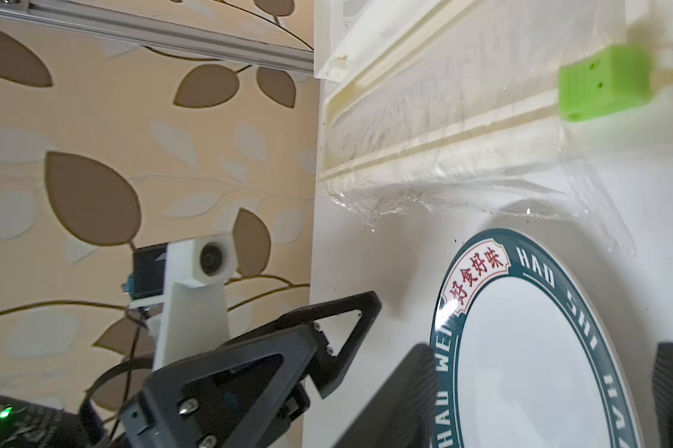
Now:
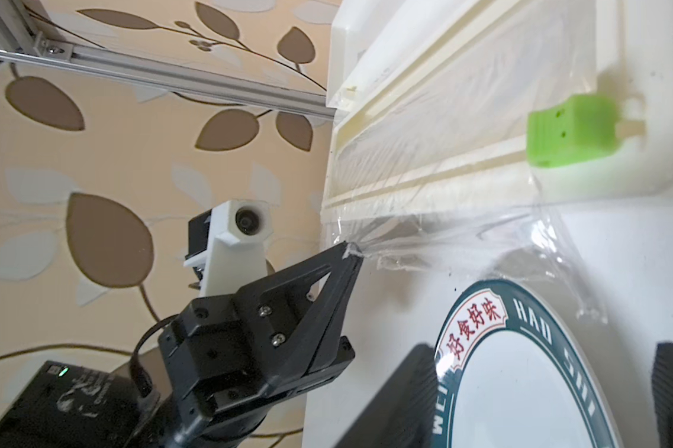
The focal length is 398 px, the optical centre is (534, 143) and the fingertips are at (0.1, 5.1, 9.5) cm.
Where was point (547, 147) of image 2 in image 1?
[581, 99]
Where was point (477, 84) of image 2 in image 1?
[491, 42]
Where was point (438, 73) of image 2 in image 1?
[441, 29]
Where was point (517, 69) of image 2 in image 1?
[534, 25]
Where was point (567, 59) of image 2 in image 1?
[590, 13]
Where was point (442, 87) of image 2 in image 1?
[446, 44]
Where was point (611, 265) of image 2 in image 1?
[625, 210]
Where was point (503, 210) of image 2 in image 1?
[525, 166]
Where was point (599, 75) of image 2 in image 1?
[629, 26]
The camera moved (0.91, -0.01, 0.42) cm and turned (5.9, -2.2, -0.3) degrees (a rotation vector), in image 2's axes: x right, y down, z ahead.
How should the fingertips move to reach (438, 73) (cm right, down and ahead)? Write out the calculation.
Same point in image 1: (441, 29)
Lens distortion: small
Without the rotation = (441, 29) rotated by (-5.9, 2.2, 0.3) degrees = (459, 73)
Parallax in x = 459 − 438 = 21 px
Pixels from centre = 459 − 534 = -75 px
Depth = (focal length × move right − pixels from centre × move ahead) / parallax = (398 × 0.91 − (-75) × 0.42) / 21 = (362.18 − (-31.5)) / 21 = 393.68 / 21 = 18.7 cm
Right of the camera ≈ -4.6 cm
Down from the camera ≈ -3.1 cm
From the fingertips = (right, down, depth) − fingertips = (-4.6, -3.1, 18.7) − (0.1, 5.1, 9.5) = (-4.7, -8.2, 9.2) cm
Between the fingers? no
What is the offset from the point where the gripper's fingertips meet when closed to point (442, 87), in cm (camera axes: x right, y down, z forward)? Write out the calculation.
Same point in image 1: (446, 44)
Lens distortion: small
Without the rotation = (446, 44) rotated by (-5.9, 2.2, 0.3) degrees = (464, 87)
Parallax in x = 464 − 442 = 22 px
Pixels from centre = 464 − 534 = -70 px
Depth = (focal length × move right − pixels from centre × move ahead) / parallax = (398 × 0.91 − (-70) × 0.42) / 22 = (362.18 − (-29.4)) / 22 = 391.58 / 22 = 17.8 cm
Right of the camera ≈ -4.1 cm
Down from the camera ≈ -2.3 cm
From the fingertips = (right, down, depth) − fingertips = (-4.1, -2.3, 17.8) − (0.1, 5.1, 9.5) = (-4.2, -7.4, 8.3) cm
Between the fingers? no
